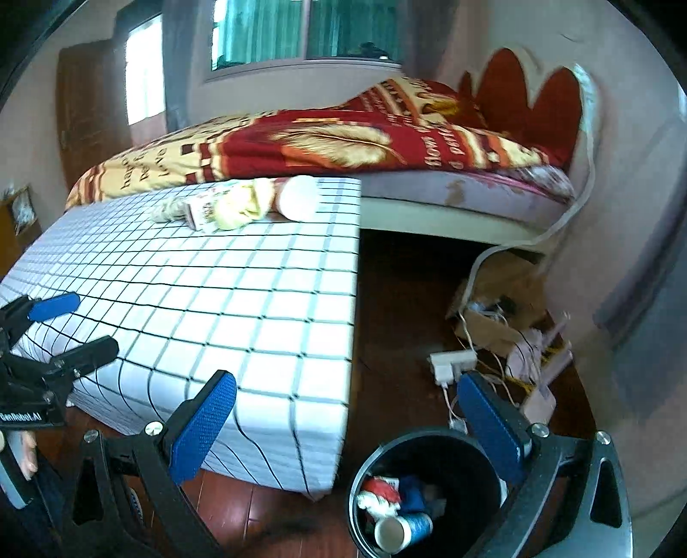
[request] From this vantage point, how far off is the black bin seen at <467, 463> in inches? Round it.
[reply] 13 inches
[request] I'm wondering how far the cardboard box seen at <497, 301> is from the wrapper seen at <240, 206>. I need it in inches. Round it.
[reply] 34 inches
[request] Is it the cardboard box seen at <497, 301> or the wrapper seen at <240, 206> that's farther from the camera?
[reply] the cardboard box
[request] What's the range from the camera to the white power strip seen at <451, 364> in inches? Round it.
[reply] 25 inches
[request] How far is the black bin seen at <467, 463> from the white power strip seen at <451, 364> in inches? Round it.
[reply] 13 inches
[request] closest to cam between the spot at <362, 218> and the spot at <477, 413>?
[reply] the spot at <477, 413>
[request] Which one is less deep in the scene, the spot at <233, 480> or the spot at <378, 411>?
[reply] the spot at <233, 480>
